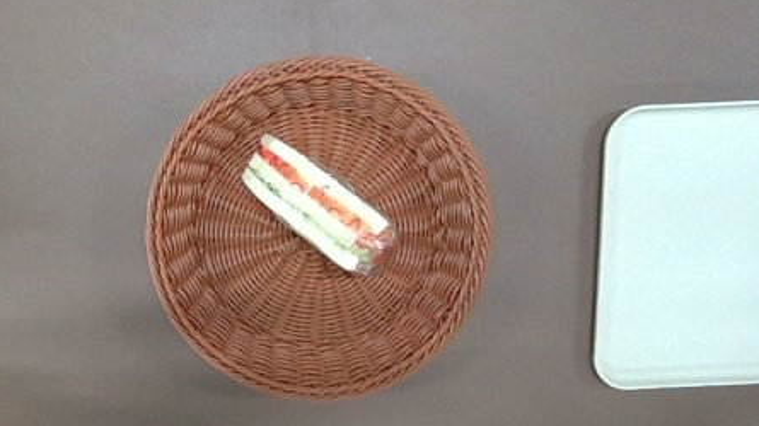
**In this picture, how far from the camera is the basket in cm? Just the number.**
60.2

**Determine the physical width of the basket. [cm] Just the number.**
28.9

